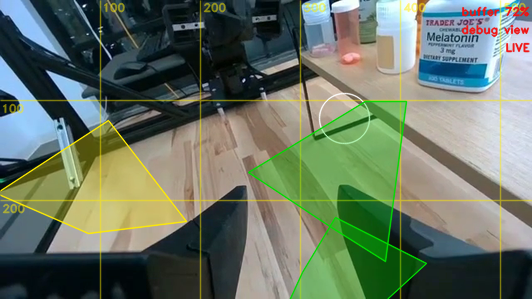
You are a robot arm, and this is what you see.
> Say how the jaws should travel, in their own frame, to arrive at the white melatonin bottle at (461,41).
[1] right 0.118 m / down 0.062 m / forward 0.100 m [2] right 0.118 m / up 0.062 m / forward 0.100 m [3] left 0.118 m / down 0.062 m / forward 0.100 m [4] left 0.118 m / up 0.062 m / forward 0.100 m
[2]
